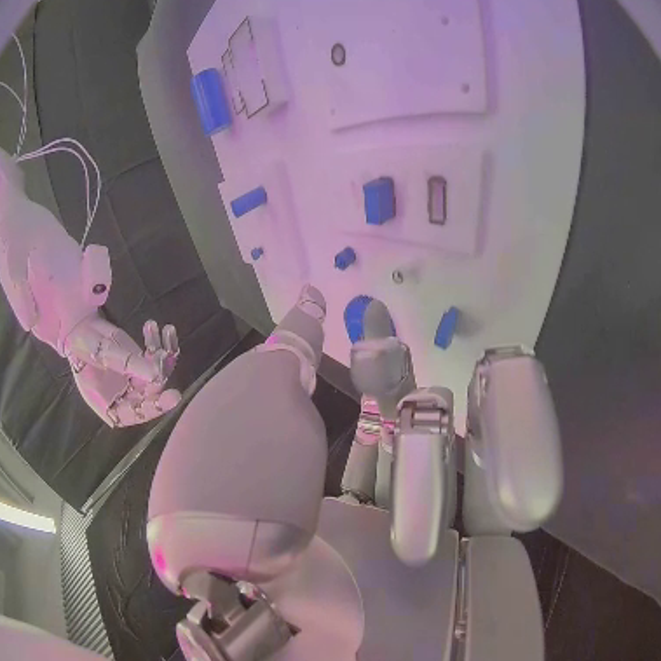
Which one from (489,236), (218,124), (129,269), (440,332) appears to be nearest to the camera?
(489,236)

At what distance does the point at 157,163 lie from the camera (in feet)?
2.714

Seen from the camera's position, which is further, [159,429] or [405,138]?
[159,429]

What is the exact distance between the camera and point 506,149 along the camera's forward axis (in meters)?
0.092

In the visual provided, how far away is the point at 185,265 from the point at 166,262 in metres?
0.103

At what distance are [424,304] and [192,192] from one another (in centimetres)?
52.2

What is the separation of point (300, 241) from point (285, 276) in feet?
0.253

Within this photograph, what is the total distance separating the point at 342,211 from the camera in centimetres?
19.1

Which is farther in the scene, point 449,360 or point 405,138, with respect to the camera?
point 449,360

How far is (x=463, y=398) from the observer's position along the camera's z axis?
19.2 centimetres

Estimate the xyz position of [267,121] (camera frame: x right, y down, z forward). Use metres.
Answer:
(-0.062, -0.169, 0.201)

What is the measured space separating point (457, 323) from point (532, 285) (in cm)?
6.3

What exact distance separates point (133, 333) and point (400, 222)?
1239 mm

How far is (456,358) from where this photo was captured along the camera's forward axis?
7.19 inches

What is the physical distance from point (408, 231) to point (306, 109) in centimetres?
11.8

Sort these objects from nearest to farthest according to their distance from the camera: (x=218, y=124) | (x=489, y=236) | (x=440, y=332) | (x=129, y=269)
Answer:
(x=489, y=236) < (x=440, y=332) < (x=218, y=124) < (x=129, y=269)

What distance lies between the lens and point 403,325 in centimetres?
20.9

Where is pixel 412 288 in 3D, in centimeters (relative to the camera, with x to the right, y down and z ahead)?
(6.6, -2.8, 18.4)

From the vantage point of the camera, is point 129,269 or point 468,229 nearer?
point 468,229

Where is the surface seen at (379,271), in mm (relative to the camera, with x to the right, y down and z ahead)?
(42, -42, 201)

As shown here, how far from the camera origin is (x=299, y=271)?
0.275 metres

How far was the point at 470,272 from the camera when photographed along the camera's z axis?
0.143 meters

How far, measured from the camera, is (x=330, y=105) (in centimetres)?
14.5
